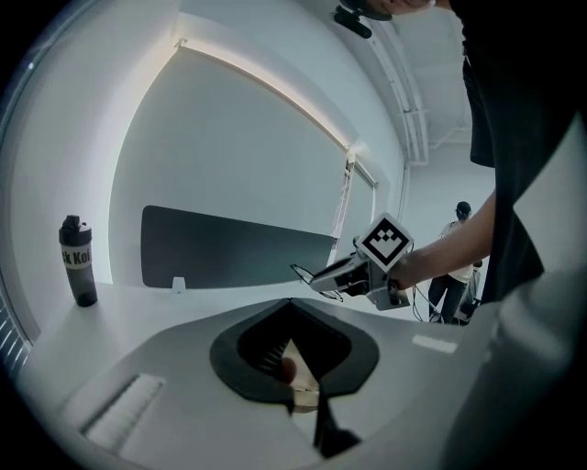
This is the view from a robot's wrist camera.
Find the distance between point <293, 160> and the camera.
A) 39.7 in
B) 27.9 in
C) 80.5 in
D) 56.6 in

B

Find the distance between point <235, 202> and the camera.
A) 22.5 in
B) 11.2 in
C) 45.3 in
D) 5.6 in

A

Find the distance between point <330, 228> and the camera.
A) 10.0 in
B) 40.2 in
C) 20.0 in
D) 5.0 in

B

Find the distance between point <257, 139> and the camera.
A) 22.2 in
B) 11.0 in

A

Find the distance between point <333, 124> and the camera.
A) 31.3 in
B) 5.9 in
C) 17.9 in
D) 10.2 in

A

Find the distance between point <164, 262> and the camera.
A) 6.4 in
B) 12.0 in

B

